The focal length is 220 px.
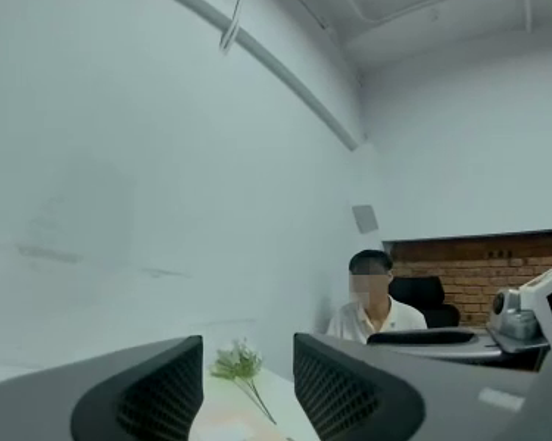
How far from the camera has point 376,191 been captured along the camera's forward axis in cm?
172.4

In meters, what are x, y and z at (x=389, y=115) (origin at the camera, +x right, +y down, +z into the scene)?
(1.049, -0.966, 1.856)

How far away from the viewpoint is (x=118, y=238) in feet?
1.633

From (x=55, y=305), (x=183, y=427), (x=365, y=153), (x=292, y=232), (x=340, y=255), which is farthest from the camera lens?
(x=365, y=153)

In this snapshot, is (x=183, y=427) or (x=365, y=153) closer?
(x=183, y=427)

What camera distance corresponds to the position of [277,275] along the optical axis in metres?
0.950

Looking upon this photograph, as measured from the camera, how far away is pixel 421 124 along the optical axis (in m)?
1.646

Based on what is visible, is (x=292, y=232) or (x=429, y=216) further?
(x=429, y=216)

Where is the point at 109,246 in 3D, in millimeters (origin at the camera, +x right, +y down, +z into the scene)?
(-426, 64, 478)

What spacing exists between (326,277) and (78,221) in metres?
1.194

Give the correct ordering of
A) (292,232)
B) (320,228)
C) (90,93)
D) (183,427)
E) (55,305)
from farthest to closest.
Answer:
(320,228)
(292,232)
(90,93)
(55,305)
(183,427)

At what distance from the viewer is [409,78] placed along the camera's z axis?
70.37 inches

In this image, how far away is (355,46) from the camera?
1869 millimetres

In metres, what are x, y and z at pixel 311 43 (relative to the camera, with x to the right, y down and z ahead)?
(0.288, -1.327, 1.425)

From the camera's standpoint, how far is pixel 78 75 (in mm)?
425

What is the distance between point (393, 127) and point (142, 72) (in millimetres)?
1949

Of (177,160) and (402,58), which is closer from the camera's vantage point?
(177,160)

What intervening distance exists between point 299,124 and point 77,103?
1.075 m

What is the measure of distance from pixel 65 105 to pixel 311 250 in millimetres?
1169

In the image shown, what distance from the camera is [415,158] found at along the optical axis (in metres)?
1.625

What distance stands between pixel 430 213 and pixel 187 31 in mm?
1805

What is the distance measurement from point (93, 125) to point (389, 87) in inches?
94.87

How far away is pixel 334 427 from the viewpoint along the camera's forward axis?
7.5cm
